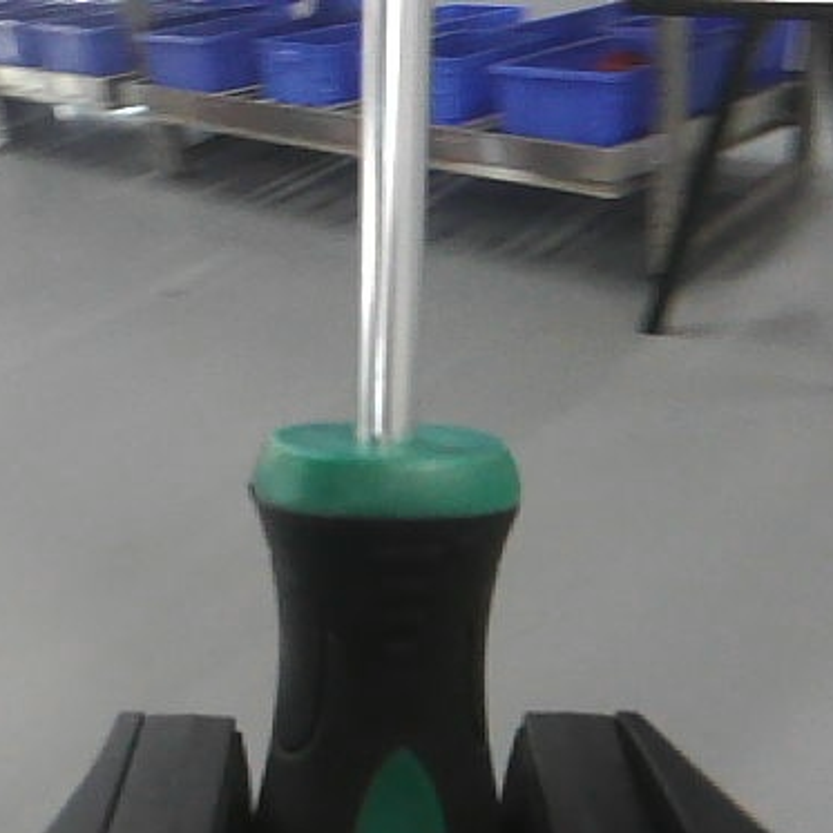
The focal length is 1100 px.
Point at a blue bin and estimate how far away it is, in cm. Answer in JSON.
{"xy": [552, 94], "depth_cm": 243.6}
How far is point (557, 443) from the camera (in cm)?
215.8
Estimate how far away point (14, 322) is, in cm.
307.7
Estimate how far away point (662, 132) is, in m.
2.41
